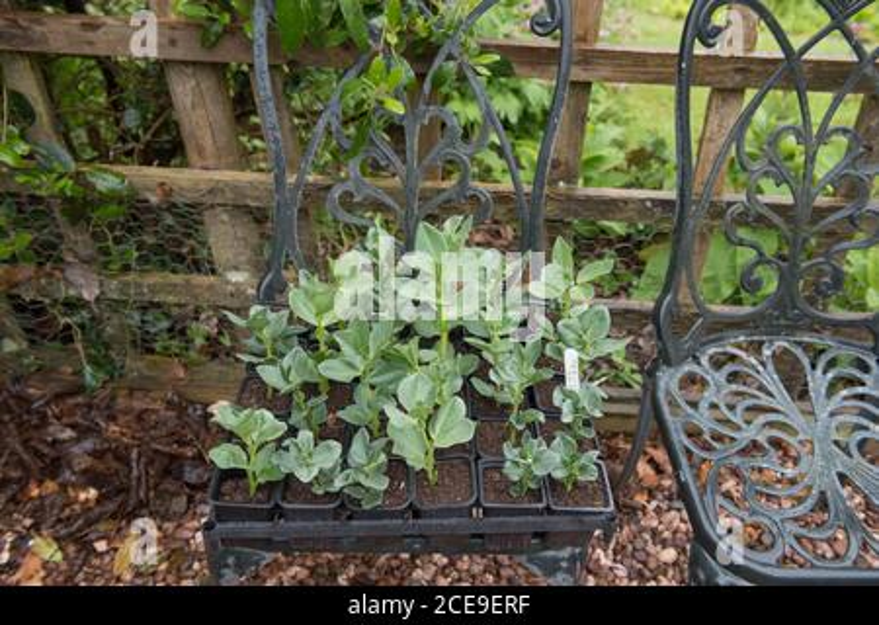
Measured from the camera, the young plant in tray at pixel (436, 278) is 1.36 meters away.
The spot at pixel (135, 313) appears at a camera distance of 1.90 meters.
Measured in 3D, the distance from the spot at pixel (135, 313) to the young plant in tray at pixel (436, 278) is 0.72 meters.
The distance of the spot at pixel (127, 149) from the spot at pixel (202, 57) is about 0.30 meters.
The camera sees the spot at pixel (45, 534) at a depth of 1.77 meters.
